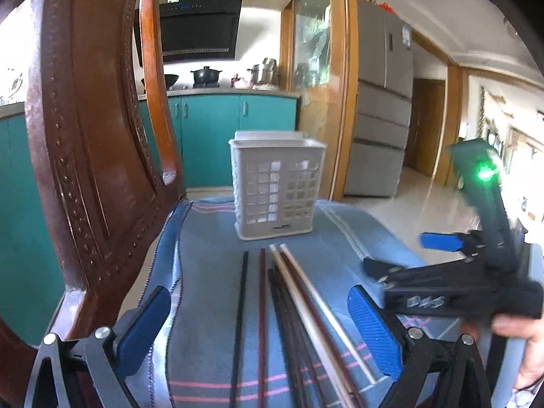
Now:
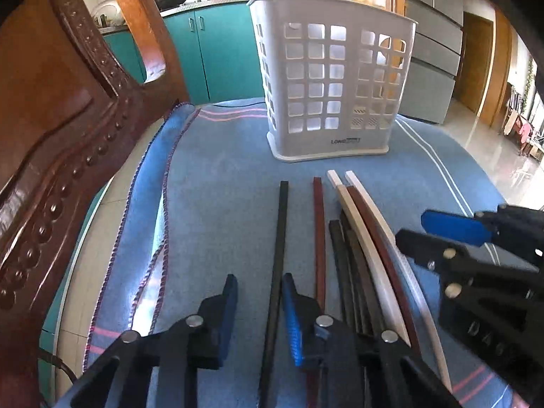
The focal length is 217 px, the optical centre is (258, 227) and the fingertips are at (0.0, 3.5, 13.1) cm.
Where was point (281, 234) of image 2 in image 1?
[243, 282]
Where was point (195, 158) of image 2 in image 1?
[192, 236]
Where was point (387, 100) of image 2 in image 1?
[306, 199]
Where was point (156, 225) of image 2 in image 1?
[173, 269]
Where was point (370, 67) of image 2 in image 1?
[294, 183]
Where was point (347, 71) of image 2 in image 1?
[280, 187]
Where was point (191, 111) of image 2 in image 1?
[187, 204]
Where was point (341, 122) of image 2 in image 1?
[277, 216]
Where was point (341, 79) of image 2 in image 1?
[277, 192]
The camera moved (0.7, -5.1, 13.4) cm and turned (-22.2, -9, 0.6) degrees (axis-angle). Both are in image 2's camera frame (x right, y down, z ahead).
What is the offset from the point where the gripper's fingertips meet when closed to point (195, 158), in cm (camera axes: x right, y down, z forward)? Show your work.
Same point in image 1: (192, 236)
Lens distortion: small
Corrected for the turn = (192, 236) rotated by (22.2, 9, -0.6) degrees = (225, 150)
Parallax in x = 225 − 195 = 30 px
Pixels from centre = 225 − 258 = -33 px
Depth = (focal length × move right − pixels from centre × move ahead) ÷ parallax = (217 × 0.7 − (-33) × 13.4) ÷ 30 = (151.9 − (-442.2)) ÷ 30 = 594.1 ÷ 30 = 19.8 cm
Right of the camera ≈ -6.1 cm
Down from the camera ≈ -6.8 cm
From the fingertips = (right, down, depth) − fingertips = (-6.1, -6.8, 19.8) − (0.0, 3.5, 13.1) = (-6.1, -10.3, 6.7) cm
Between the fingers? no
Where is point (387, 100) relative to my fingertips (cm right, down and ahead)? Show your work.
Same point in image 1: (306, 199)
Lens distortion: too large to triangulate
Depth by eye ≈ 15.0 cm
Right of the camera ≈ 12.1 cm
Down from the camera ≈ -12.0 cm
From the fingertips = (right, down, depth) − fingertips = (12.1, -12.0, 15.0) − (0.0, 3.5, 13.1) = (12.1, -15.5, 1.9) cm
Between the fingers? no
